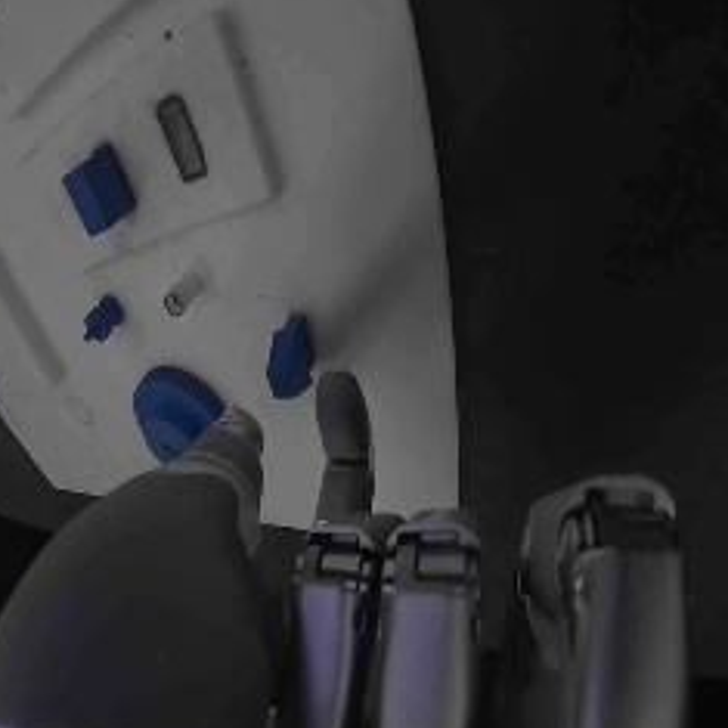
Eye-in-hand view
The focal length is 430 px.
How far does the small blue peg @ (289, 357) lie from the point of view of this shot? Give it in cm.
14.7
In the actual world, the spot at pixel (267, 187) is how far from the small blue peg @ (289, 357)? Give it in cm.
4.7
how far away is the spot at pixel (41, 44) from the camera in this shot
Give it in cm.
10.8
